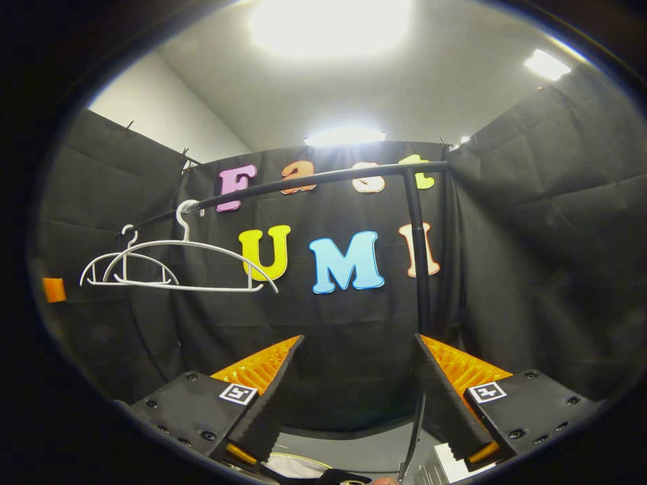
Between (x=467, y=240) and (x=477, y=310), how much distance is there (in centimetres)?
38.5

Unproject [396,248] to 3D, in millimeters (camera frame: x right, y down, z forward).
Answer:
(352, 31, 1001)

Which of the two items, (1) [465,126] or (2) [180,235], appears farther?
(1) [465,126]

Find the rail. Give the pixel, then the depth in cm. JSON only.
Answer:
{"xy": [303, 181], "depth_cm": 31.3}

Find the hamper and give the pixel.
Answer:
(294,465)

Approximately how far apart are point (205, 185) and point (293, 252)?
87.2 cm

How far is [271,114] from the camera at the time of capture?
239.7 cm

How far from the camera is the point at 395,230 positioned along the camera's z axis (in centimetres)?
103.5

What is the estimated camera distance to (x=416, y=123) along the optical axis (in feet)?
7.95

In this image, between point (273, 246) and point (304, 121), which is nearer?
point (273, 246)

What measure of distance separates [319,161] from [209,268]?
97.4 cm

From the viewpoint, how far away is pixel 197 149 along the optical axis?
7.186 feet

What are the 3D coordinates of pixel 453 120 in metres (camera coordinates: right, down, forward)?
(1.734, -2.014, 2.199)

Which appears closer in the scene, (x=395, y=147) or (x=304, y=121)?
(x=395, y=147)

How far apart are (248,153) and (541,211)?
1.71 metres

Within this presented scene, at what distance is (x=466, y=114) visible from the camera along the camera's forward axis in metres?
1.98

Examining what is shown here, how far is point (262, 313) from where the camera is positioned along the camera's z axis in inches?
38.48

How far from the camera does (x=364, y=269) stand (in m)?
0.99

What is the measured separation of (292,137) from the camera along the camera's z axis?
2902mm
